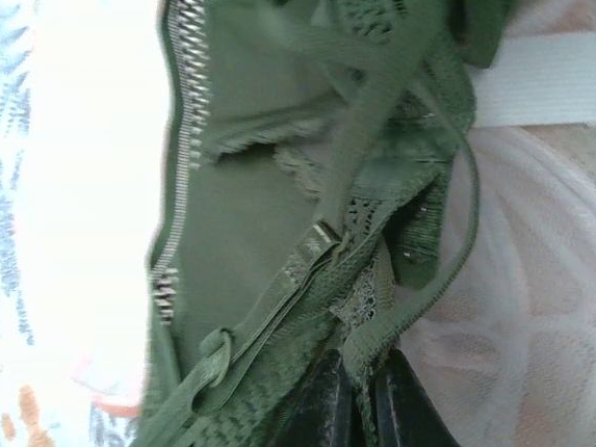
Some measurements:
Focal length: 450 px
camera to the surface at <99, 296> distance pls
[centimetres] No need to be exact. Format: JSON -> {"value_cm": 29}
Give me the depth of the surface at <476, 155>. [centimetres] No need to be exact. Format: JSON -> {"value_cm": 12}
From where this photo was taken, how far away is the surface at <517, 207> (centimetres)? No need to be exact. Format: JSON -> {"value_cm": 12}
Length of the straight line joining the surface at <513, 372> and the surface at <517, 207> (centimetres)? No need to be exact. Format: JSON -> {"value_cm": 5}
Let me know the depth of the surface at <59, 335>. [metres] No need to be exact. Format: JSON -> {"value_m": 0.32}
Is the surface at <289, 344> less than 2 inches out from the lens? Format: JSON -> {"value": false}
